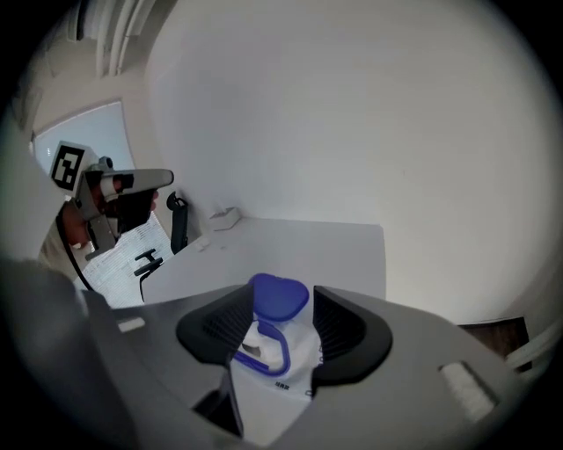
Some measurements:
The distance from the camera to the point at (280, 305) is 0.180 m.
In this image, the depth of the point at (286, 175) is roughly 0.445 m.
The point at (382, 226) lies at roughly 0.362 m from the camera.
